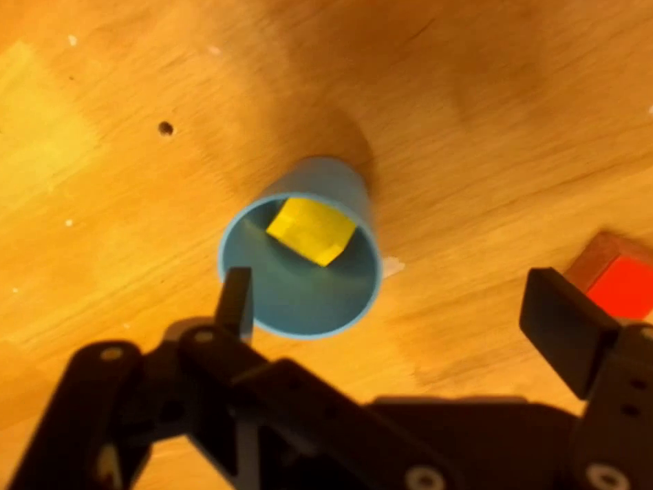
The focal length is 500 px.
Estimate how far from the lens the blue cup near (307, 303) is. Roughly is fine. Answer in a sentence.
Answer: The distance from the camera to the blue cup near (307, 303) is 246 mm.
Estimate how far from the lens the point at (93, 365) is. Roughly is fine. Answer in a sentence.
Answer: The distance from the camera to the point at (93, 365) is 99 mm.
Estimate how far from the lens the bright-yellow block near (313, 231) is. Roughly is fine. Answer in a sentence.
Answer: The distance from the camera to the bright-yellow block near (313, 231) is 252 mm.
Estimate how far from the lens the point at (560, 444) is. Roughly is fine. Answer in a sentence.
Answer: The distance from the camera to the point at (560, 444) is 86 mm.
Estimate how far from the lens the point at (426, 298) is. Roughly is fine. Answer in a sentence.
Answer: The distance from the camera to the point at (426, 298) is 326 mm.
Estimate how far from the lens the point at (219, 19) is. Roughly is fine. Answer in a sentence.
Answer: The distance from the camera to the point at (219, 19) is 262 mm.
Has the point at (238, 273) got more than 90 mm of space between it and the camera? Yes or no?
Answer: yes
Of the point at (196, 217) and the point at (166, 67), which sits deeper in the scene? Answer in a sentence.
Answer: Depth comparison of the point at (196, 217) and the point at (166, 67): the farther is the point at (196, 217).
